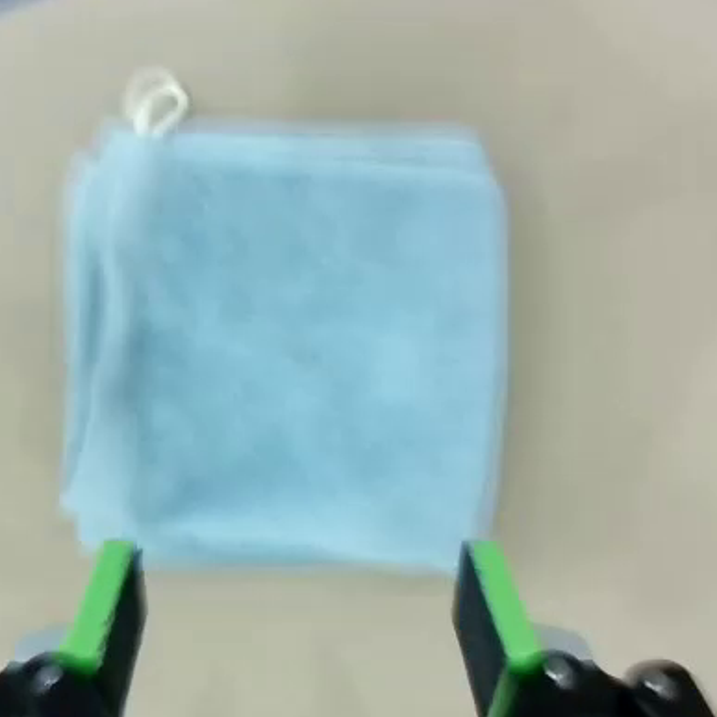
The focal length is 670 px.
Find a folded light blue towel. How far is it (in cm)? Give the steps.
Location: (291, 345)
Edge pixels: (67, 346), (508, 352)
Apparent size = √((508 - 67)² + (352 - 346)²) = 441 px
Physical size ≈ 18.7 cm
Depth = focal length · physical size / apparent size = 670 · 18.7 / 441 = 28.4 cm
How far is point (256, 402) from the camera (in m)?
0.273
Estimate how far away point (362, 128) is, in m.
0.261
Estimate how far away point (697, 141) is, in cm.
24.4
